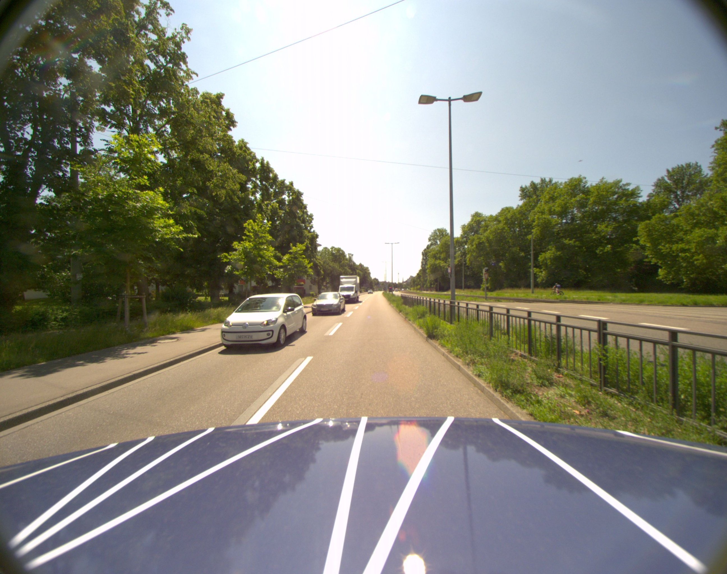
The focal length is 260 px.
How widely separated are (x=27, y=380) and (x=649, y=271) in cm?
7520

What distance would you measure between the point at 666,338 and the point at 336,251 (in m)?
60.7

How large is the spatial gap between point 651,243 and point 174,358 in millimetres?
51496

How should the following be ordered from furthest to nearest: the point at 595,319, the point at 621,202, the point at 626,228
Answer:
the point at 621,202
the point at 626,228
the point at 595,319

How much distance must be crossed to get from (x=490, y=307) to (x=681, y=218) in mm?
33543

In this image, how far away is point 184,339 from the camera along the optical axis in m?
8.45

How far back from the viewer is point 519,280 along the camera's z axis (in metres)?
57.6

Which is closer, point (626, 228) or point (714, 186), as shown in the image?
point (714, 186)

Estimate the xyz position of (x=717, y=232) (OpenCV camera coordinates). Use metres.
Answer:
(37.83, -6.13, 27.41)

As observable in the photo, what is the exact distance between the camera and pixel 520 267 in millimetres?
56029

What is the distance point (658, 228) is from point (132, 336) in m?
53.2

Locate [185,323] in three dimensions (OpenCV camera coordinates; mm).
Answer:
(-6990, 1302, 9961)

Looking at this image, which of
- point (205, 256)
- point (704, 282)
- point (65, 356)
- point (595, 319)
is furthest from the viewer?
point (704, 282)

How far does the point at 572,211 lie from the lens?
50.6 metres

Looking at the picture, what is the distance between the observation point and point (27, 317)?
8550mm

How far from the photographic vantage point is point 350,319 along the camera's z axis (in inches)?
559

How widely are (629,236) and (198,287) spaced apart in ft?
217

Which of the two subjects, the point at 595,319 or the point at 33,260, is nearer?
the point at 33,260

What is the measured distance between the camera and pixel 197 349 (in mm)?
7121

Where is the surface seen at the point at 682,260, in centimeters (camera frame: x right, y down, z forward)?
(3799, -356, 3057)

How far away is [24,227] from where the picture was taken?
794 cm

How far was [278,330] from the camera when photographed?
686 cm

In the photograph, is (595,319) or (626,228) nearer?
(595,319)
